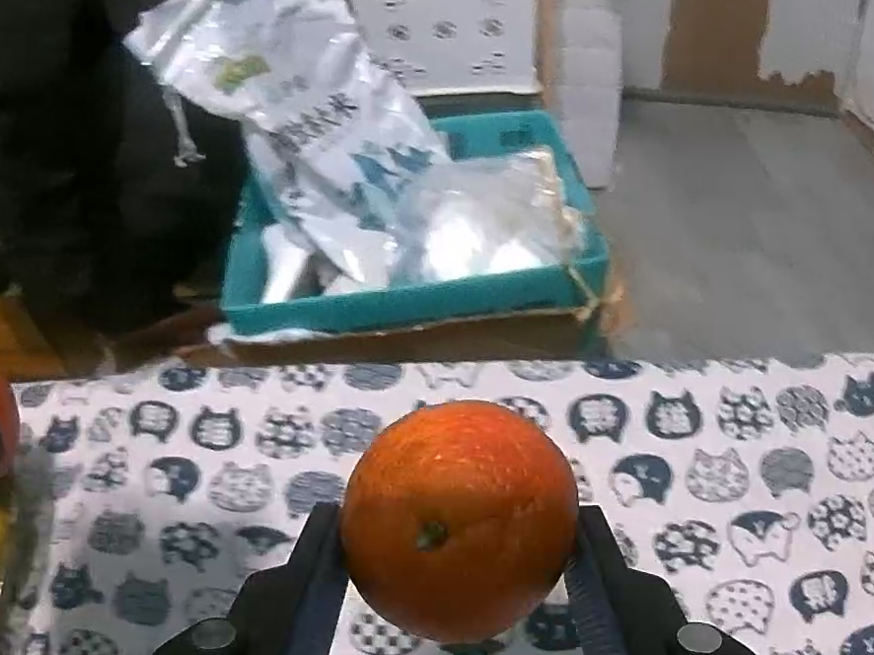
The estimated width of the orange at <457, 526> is 43mm.
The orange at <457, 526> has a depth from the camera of 100mm.
